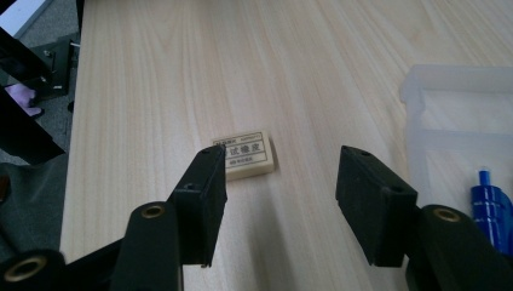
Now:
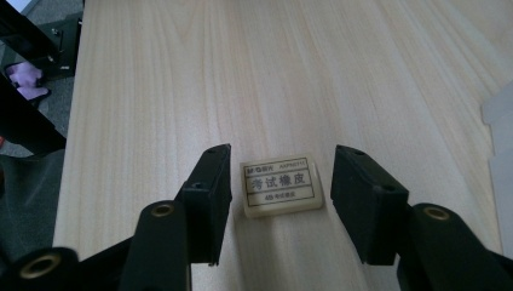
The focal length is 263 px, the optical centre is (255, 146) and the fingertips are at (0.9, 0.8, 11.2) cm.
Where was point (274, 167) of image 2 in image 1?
[236, 140]
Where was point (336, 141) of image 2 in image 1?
[288, 121]
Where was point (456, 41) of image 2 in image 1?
[382, 40]
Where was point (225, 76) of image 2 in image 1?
[200, 77]
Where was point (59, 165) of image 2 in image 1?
[62, 166]
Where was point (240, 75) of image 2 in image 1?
[212, 75]
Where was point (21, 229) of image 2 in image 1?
[28, 222]
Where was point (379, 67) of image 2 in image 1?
[322, 63]
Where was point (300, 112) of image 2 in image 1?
[260, 100]
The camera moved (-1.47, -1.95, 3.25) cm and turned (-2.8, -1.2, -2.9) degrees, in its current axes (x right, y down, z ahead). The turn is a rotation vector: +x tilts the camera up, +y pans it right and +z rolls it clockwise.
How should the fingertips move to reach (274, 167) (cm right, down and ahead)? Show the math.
Match in image 1: (236, 140)
Lens distortion: small
Without the rotation = (236, 140) rotated by (2.8, 1.2, 2.9) degrees = (242, 126)
Parallax in y = 126 - 167 = -41 px
Pixels from centre = 126 - 146 = -20 px
Depth = (focal length * move down - pixels from centre * move ahead) / parallax = (263 * (-1.95) - (-20) * 3.25) / (-41) = (-512.85 - (-65)) / (-41) = -447.85 / (-41) = 10.9 cm
Right of the camera = (x - centre x) * depth / focal length = (274 - 255) * 10.9 / 263 = 0.8 cm
Down from the camera = (y - centre y) * depth / focal length = (167 - 146) * 10.9 / 263 = 0.9 cm
Offset = (right, down, depth) - fingertips = (0.8, 0.9, 10.9) - (0.9, 0.8, 11.2) = (-0.1, 0.1, -0.3) cm
If I closed now, would that point be between the fingertips? yes
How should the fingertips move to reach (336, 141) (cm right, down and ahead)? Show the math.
Match in image 1: (288, 121)
Lens distortion: small
Without the rotation = (288, 121) rotated by (2.8, 1.2, 2.9) degrees = (295, 110)
Parallax in x = 295 - 336 = -41 px
Pixels from centre = 295 - 255 = 40 px
Depth = (focal length * move right - pixels from centre * move ahead) / parallax = (263 * (-1.47) - 40 * 3.25) / (-41) = (-386.61 - 130) / (-41) = -516.61 / (-41) = 12.6 cm
Right of the camera = (x - centre x) * depth / focal length = (336 - 255) * 12.6 / 263 = 3.9 cm
Down from the camera = (y - centre y) * depth / focal length = (141 - 146) * 12.6 / 263 = -0.2 cm
Offset = (right, down, depth) - fingertips = (3.9, -0.2, 12.6) - (0.9, 0.8, 11.2) = (3.0, -1.0, 1.4) cm
If I closed now, would that point be between the fingertips? no
